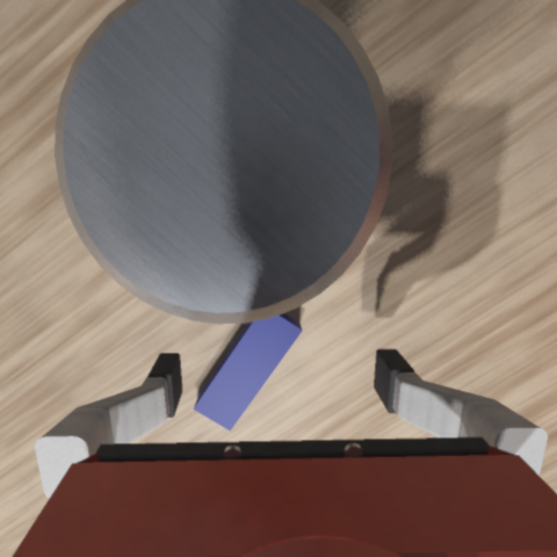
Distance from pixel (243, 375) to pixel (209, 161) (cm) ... 13.8 cm
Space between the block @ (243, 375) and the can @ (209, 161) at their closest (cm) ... 2.3 cm
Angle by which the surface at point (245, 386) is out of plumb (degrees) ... 90°
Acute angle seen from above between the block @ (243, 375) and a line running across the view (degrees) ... 56°
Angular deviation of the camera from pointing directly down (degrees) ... 12°
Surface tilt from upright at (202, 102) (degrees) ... 90°
